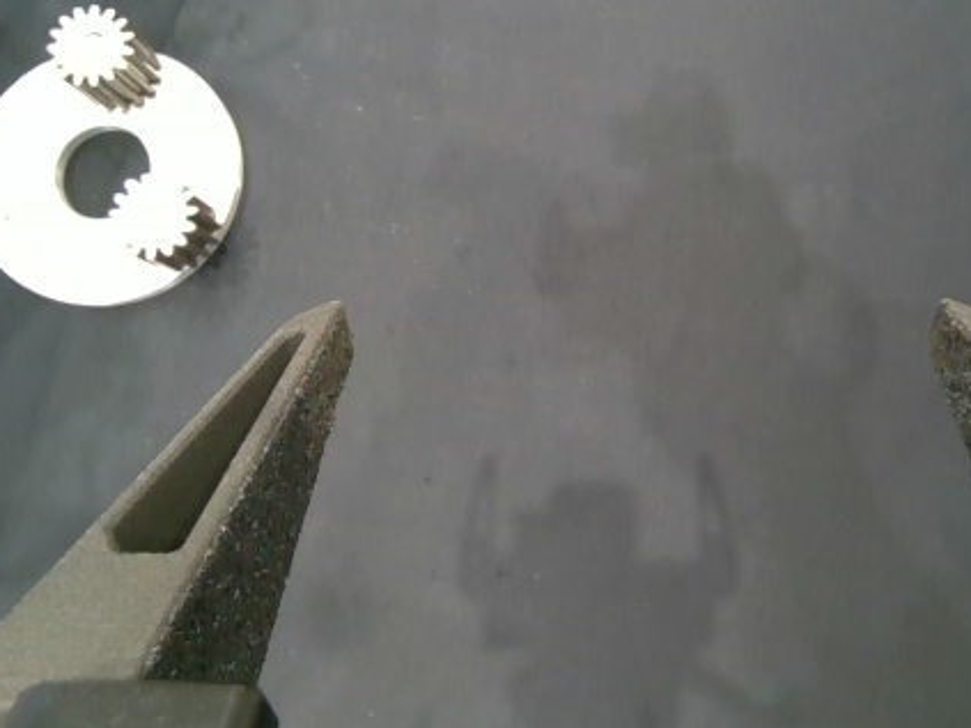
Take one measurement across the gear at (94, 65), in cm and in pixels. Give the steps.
Actual size ≈ 3.7 cm
Opposite edges: (74, 84), (132, 34)
Apparent size = √((132 - 74)² + (84 - 34)²) = 77 px
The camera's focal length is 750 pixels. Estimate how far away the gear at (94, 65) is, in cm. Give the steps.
Distance = focal length × actual size / apparent size = 750 × 3.7 / 77 = 36.0 cm
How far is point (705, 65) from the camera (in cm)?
39.3
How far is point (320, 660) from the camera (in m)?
0.354
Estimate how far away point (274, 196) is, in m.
0.385
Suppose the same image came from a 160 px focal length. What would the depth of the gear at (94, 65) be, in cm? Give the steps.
Distance = focal length × actual size / apparent size = 160 × 3.7 / 77 = 7.7 cm
